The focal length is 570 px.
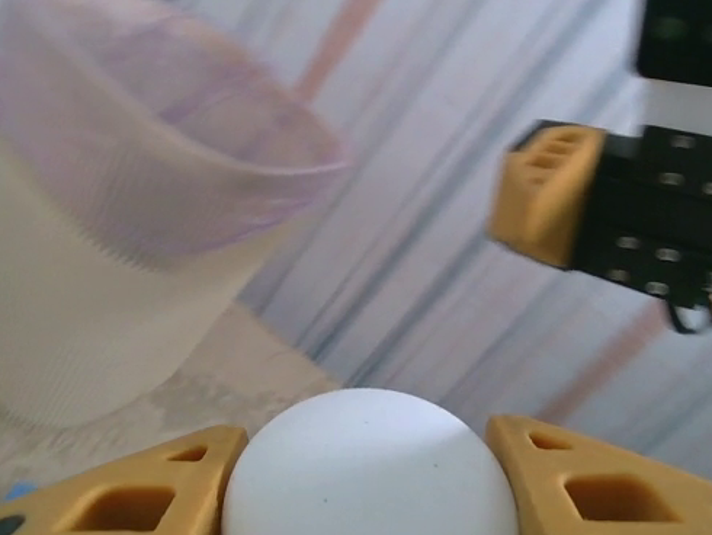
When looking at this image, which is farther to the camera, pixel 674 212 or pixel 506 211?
pixel 674 212

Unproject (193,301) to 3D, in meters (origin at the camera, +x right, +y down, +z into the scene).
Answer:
(-0.125, 0.026, 0.440)

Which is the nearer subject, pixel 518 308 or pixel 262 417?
pixel 262 417

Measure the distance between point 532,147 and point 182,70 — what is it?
44.2 cm

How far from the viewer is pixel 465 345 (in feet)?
2.546

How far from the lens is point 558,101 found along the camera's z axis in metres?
0.654

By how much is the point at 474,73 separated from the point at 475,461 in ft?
2.157

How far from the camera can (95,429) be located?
0.503 m

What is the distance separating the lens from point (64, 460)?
1.530ft

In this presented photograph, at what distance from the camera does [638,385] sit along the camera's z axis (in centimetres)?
72.8

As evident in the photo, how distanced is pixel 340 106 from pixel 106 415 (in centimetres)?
44.9

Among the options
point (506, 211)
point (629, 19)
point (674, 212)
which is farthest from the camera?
point (629, 19)

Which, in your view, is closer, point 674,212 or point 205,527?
point 205,527

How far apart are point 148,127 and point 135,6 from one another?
0.226m

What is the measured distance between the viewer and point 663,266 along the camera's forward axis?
0.230 metres

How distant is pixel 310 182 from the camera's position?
16.30 inches

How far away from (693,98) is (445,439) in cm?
19.7

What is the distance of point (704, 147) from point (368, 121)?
1.773 ft

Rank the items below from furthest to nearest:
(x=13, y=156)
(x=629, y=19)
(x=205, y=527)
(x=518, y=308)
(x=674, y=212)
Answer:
(x=518, y=308)
(x=629, y=19)
(x=13, y=156)
(x=674, y=212)
(x=205, y=527)

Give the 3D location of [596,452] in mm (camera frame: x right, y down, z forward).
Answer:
(33, 25, 78)

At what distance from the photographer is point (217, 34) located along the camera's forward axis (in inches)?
21.61

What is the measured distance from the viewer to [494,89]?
26.30 inches

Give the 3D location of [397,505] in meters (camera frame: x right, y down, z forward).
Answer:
(0.005, 0.029, 0.072)
